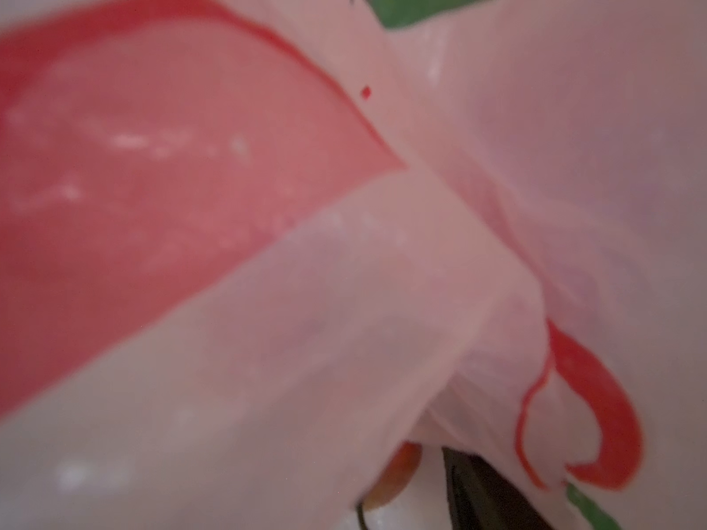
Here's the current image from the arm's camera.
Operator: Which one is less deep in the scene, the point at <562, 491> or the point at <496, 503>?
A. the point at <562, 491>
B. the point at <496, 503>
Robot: B. the point at <496, 503>
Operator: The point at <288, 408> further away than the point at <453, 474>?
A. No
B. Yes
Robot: B. Yes
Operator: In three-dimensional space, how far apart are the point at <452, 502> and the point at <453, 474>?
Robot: 0.4 inches
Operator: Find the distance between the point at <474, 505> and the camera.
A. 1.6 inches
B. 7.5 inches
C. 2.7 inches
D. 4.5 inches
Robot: C. 2.7 inches
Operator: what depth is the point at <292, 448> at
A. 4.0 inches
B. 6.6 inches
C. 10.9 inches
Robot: A. 4.0 inches
